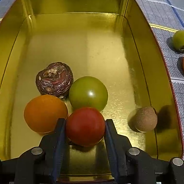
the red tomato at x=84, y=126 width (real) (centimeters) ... 3
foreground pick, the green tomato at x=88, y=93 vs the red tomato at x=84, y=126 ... red tomato
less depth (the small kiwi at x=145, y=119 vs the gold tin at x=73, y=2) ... small kiwi
